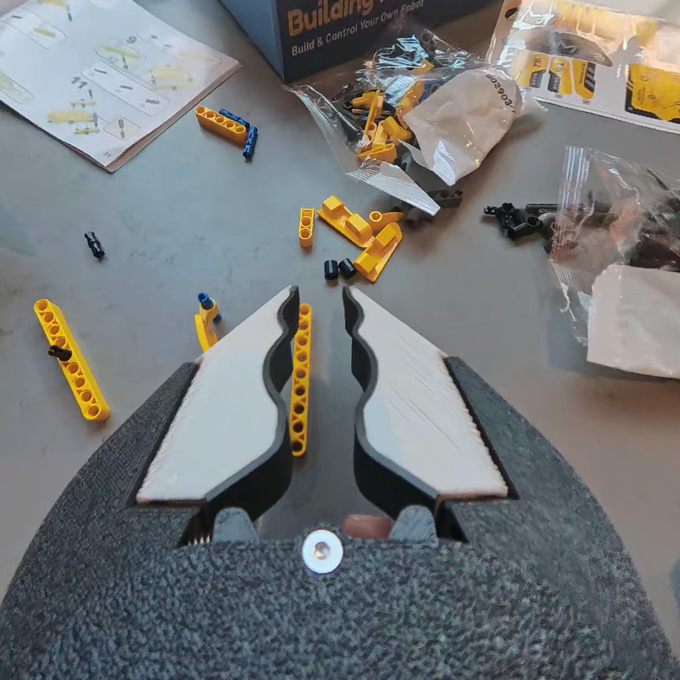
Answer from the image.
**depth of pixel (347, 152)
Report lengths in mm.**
221 millimeters

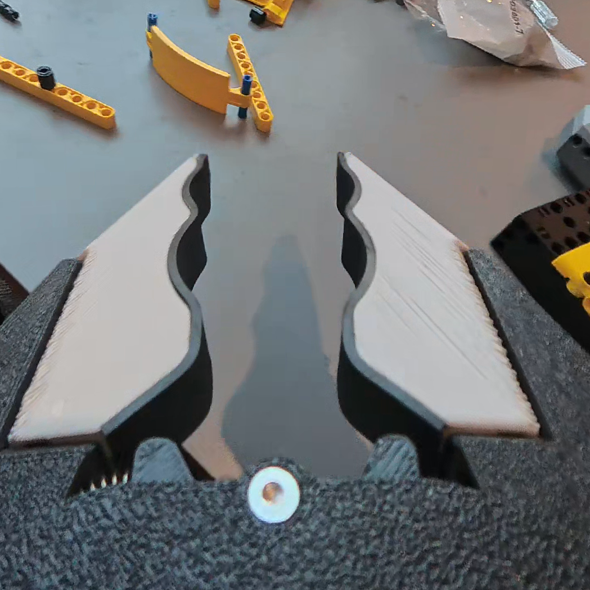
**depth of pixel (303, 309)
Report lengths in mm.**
182 millimeters

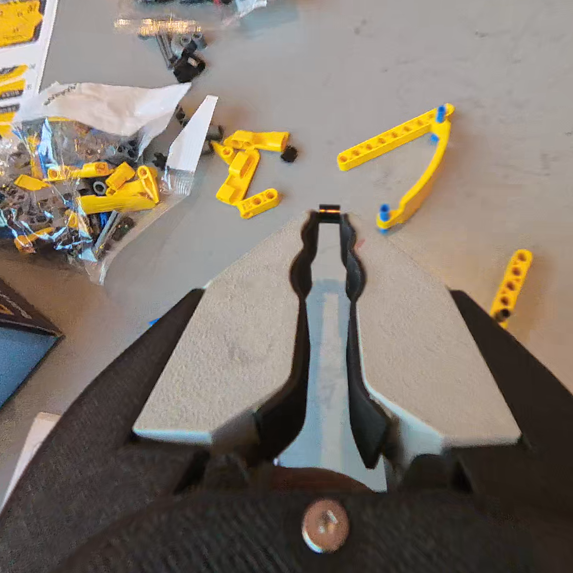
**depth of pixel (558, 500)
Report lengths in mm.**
55 millimeters

